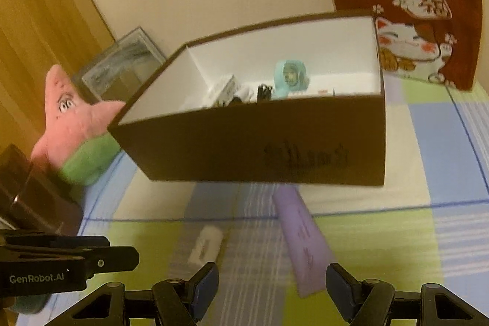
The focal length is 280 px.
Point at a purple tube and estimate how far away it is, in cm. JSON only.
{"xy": [310, 254], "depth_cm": 25.2}
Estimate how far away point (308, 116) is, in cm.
22.7
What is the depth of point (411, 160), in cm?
29.0
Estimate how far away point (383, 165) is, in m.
0.254
